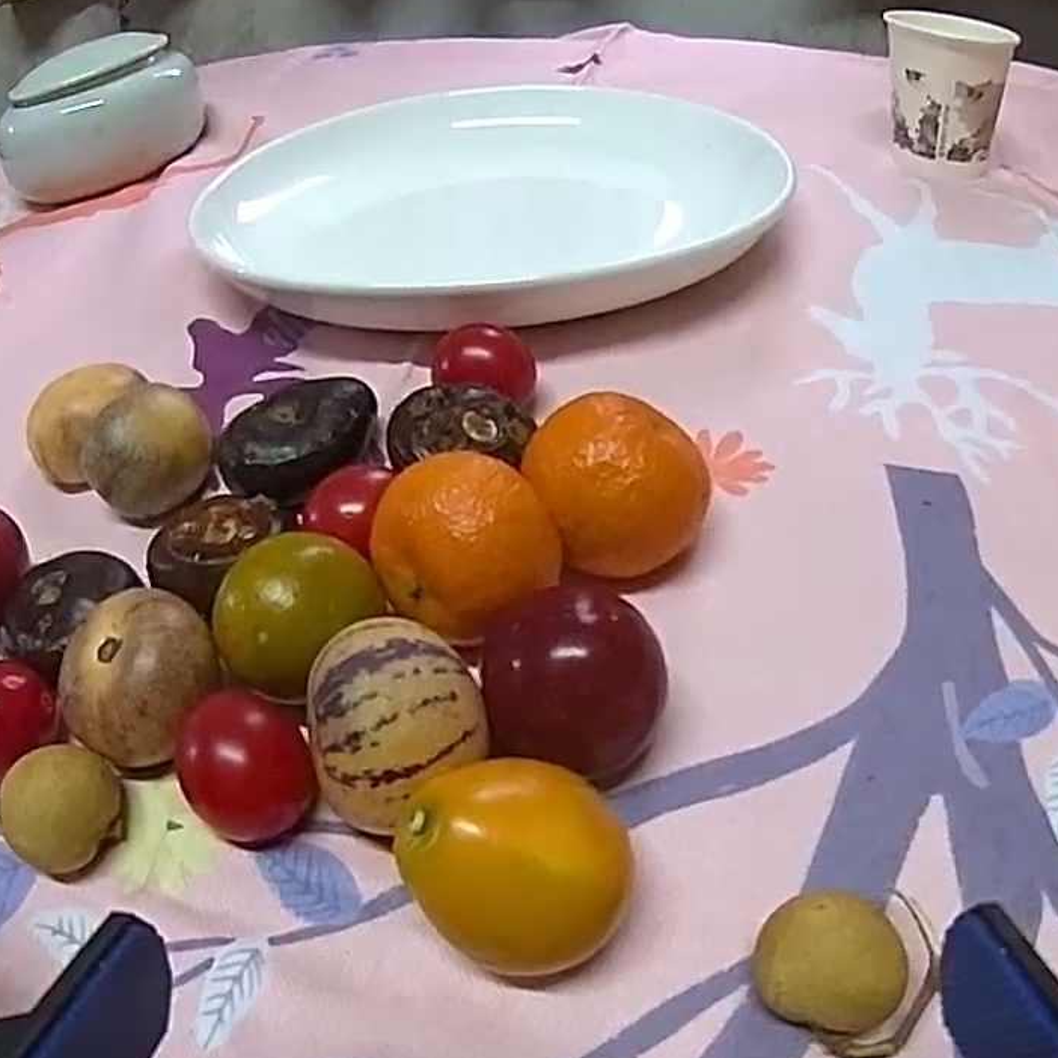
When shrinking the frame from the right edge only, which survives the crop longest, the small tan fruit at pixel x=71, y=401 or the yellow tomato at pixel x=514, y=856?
the small tan fruit
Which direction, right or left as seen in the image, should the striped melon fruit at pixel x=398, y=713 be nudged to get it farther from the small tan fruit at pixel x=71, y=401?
right
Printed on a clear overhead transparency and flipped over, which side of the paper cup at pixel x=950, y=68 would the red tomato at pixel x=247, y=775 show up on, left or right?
right
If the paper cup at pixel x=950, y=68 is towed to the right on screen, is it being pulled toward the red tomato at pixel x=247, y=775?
no
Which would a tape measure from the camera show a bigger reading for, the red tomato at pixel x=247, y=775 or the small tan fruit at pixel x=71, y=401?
the small tan fruit
